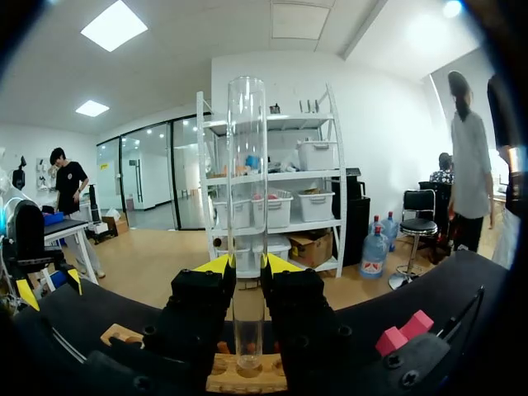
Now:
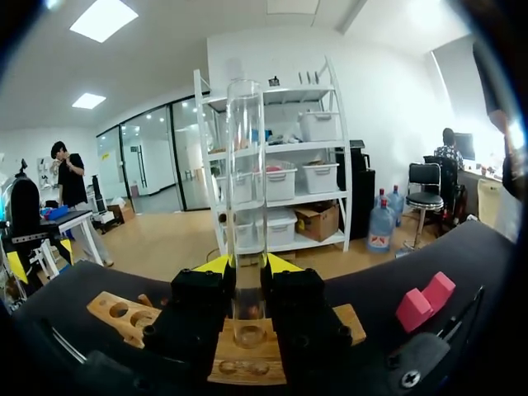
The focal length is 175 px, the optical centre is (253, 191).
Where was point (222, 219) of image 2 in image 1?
[217, 243]
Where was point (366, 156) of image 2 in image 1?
[362, 183]
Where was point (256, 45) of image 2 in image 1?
[260, 69]
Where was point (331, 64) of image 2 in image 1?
[331, 92]
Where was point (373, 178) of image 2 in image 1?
[368, 206]
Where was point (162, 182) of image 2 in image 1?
[158, 198]
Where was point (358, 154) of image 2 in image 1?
[354, 182]
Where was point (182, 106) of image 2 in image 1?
[183, 124]
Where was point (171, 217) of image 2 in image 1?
[165, 234]
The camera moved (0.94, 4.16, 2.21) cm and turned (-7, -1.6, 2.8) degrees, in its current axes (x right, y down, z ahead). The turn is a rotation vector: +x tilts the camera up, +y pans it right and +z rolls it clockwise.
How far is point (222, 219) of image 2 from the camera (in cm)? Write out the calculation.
Match in image 1: (217, 243)
Lens distortion: small
Without the rotation = (217, 243) rotated by (7, 1.6, -2.8) degrees = (225, 222)
Shift in x = 225 − 222 = 3 px, too small to triangulate
Depth by eye ≈ 138.9 cm
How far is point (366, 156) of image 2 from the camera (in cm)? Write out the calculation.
Match in image 1: (362, 183)
Lens distortion: too large to triangulate
Depth by eye ≈ 150.1 cm
